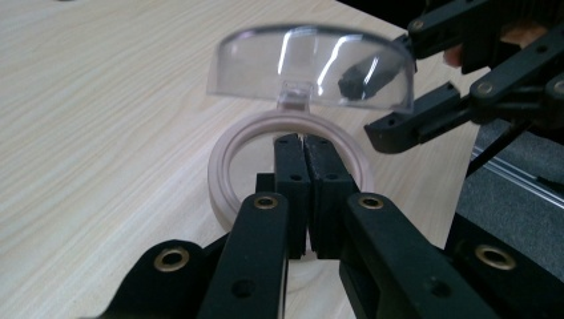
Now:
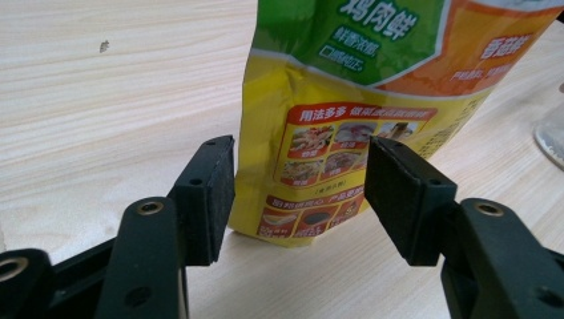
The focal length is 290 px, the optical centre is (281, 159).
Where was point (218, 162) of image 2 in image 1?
on the gripper
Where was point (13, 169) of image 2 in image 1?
out of view
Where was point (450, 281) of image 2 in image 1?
on the gripper
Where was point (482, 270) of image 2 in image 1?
on the gripper
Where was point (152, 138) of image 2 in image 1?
out of view
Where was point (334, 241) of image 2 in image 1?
out of view
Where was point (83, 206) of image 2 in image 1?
out of view
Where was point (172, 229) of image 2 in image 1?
on the gripper
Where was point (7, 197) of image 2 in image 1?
out of view
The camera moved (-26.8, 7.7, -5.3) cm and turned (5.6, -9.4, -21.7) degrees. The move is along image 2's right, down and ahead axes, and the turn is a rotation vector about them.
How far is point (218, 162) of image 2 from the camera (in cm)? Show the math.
Same point in image 1: it moves with the camera, so can't triangulate
Estimated depth: about 8.7 cm
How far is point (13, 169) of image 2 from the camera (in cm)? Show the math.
Same point in image 1: out of view, so can't triangulate
Estimated depth: about 14.8 cm
